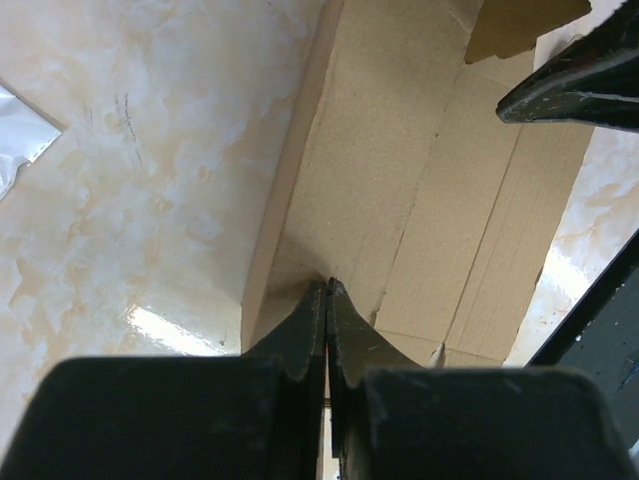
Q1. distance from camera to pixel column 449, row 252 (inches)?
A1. 10.0 inches

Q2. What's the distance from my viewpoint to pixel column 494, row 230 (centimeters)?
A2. 25.8 centimeters

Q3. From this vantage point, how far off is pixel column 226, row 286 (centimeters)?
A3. 23.3 centimeters

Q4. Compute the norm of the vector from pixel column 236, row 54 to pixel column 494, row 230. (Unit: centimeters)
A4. 19.2 centimeters

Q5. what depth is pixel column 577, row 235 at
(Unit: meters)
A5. 0.275 meters

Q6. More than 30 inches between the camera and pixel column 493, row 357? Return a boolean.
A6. false

